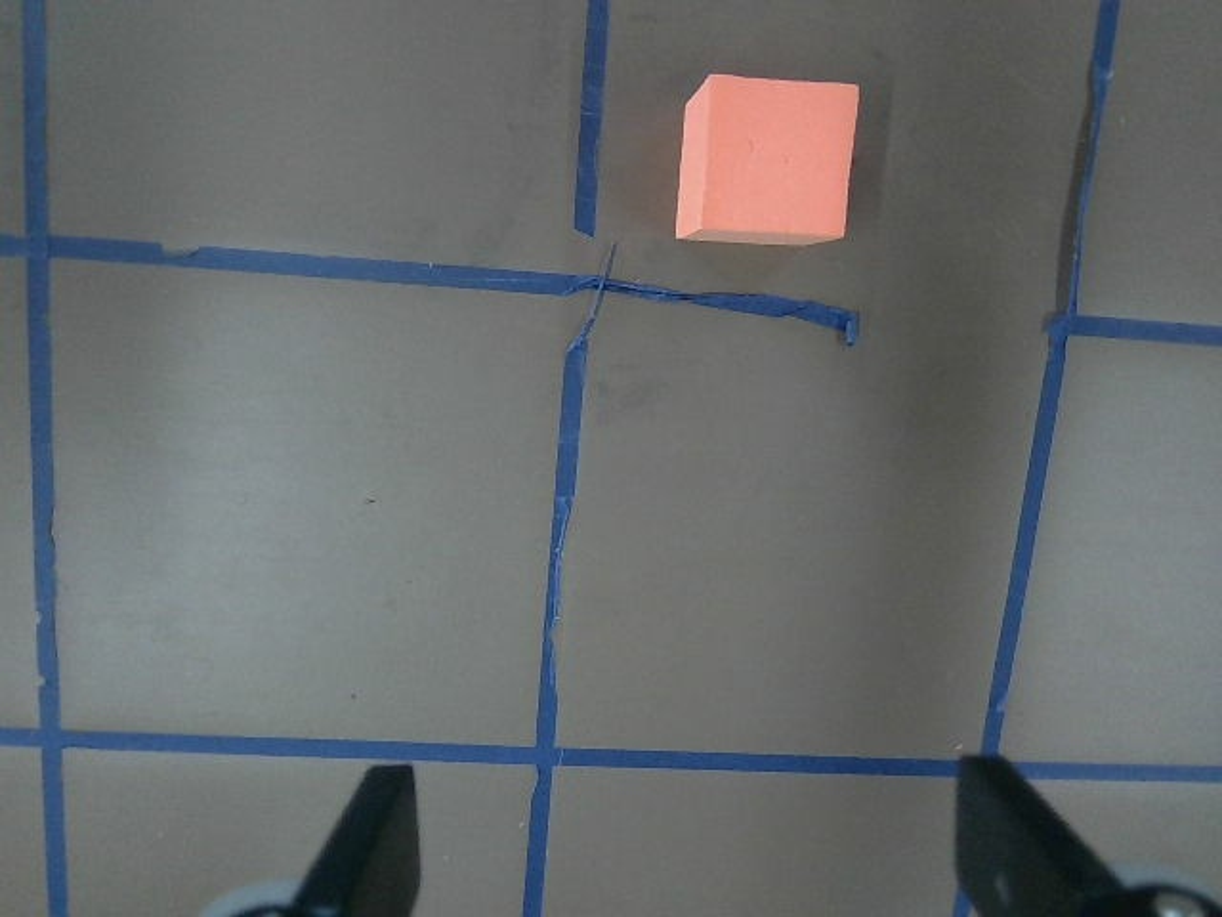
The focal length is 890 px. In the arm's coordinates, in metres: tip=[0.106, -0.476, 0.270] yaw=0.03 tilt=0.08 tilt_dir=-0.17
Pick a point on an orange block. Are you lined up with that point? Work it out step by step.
Orange block: pixel (766, 142)
Where the gripper would land: (598, 511)
Gap right in the picture ≈ 0.069 m
Gap up in the picture ≈ 0.159 m
Picture right, in the arm's axes = (cos(yaw), sin(yaw)) = (cos(0.03), sin(0.03)) = (1.000, 0.030)
Picture up, in the arm's axes = (-sin(yaw), cos(yaw)) = (-0.030, 1.000)
Move = gap right × picture right + gap up × picture up = 0.069 × (1.000, 0.030) + 0.159 × (-0.030, 1.000) = (0.064, 0.161) m
Target = tip + move = (0.106, -0.476) + (0.064, 0.161) = (0.170, -0.315) m
Length of the move = √(0.064² + 0.161²) = 0.173 m
Lined up (within 0.02 m)? 0.173 ≥ 0.02, so no
